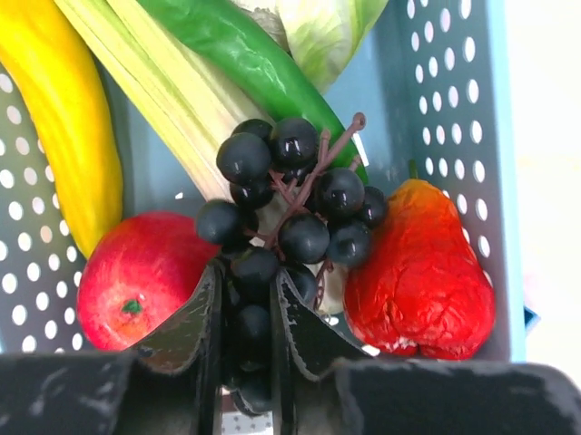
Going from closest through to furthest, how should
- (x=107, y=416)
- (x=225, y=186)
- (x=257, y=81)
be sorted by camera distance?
(x=107, y=416)
(x=257, y=81)
(x=225, y=186)

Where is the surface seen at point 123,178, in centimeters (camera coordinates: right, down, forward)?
(-9.7, -2.3, 22.2)

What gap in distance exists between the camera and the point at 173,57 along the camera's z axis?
0.499 ft

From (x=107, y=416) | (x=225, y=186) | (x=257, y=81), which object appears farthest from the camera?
(x=225, y=186)

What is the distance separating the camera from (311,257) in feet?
0.457

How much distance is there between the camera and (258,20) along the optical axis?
0.495 ft

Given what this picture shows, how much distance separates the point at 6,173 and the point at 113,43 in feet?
0.257

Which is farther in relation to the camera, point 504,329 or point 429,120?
point 429,120

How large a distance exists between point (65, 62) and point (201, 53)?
0.257ft

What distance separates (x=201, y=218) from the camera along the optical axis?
13.9 centimetres

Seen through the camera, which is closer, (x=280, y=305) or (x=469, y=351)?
(x=280, y=305)

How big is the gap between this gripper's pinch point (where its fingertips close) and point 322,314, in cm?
5.9

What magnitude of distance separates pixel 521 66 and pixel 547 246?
101mm

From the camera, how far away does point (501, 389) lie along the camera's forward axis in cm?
3.3

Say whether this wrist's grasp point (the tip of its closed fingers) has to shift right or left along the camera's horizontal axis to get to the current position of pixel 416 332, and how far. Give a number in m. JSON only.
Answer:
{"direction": "right", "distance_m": 0.062}

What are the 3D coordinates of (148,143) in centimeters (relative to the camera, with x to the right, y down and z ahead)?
(-8.1, -4.2, 21.9)

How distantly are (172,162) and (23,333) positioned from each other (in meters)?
0.113

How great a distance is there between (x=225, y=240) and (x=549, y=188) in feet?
0.623

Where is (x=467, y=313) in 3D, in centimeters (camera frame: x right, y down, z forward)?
(6.5, 3.5, 14.9)

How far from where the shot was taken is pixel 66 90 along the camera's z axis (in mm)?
176

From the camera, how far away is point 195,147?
16.8 centimetres

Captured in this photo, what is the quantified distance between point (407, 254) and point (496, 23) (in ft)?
0.277

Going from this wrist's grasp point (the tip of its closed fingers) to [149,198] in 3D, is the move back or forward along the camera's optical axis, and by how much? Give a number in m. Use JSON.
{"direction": "forward", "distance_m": 0.077}

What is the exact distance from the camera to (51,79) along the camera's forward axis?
17.2 centimetres

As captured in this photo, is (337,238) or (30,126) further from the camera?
(30,126)

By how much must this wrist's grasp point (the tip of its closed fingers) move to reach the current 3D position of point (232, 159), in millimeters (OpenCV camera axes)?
(-4, -41, -17)

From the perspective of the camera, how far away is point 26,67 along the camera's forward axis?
0.166 metres
